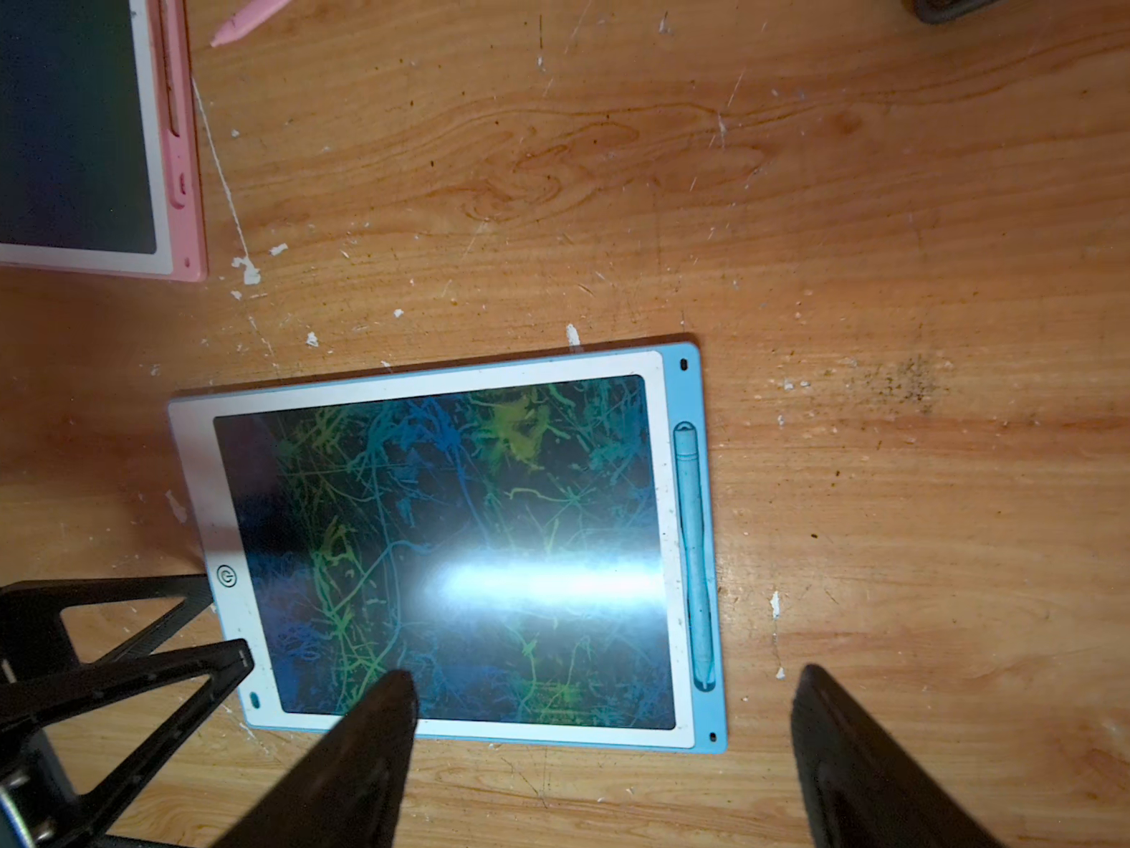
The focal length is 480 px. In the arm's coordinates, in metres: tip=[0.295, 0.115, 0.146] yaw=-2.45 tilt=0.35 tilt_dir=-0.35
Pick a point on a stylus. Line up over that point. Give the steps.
Stylus: at (685, 434)
Where the gripper would land: (663, 494)
Error right in the image ≈ 0.010 m
Error up in the image ≈ 0.026 m
Image right, in the arm's axes = (cos(yaw), sin(yaw)) = (cos(-2.45), sin(-2.45)) = (-0.770, -0.638)
Image up, in the arm's axes = (-sin(yaw), cos(yaw)) = (0.638, -0.770)
Move = error right × image right + error up × image up = 0.010 × (-0.770, -0.638) + 0.026 × (0.638, -0.770) = (0.009, -0.026) m
Target = tip + move = (0.295, 0.115) + (0.009, -0.026) = (0.304, 0.089) m
Distance to move = √(0.009² + (-0.026)²) = 0.028 m
Lined up before moving (within 0.02 m)? 0.028 ≥ 0.02, so no
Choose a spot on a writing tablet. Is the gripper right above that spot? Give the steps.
Writing tablet: at (460, 524)
Where the gripper would land: (663, 494)
Error right in the image ≈ -0.101 m
Error up in the image ≈ -0.022 m
Image right, in the arm's axes = (cos(yaw), sin(yaw)) = (cos(-2.45), sin(-2.45)) = (-0.770, -0.638)
Image up, in the arm's axes = (-sin(yaw), cos(yaw)) = (0.638, -0.770)
Move = error right × image right + error up × image up = -0.101 × (-0.770, -0.638) + (-0.022) × (0.638, -0.770) = (0.064, 0.081) m
Target = tip + move = (0.295, 0.115) + (0.064, 0.081) = (0.359, 0.196) m
Distance to move = √(0.064² + 0.081²) = 0.103 m
Lined up (within 0.02 m)? 0.103 ≥ 0.02, so no
